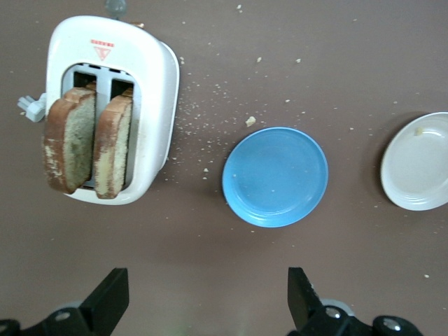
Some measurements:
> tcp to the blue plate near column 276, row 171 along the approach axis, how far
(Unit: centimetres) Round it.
Close to 36 centimetres.
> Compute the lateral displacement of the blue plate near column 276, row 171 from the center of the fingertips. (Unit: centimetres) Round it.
Something like 10 centimetres right.
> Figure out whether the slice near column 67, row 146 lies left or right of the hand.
Left, as far as I can tell.
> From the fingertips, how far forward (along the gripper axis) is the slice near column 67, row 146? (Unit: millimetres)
108 millimetres along the approach axis.
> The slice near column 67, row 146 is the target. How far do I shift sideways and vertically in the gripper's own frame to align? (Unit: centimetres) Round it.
You'd move 15 centimetres left and 8 centimetres up.
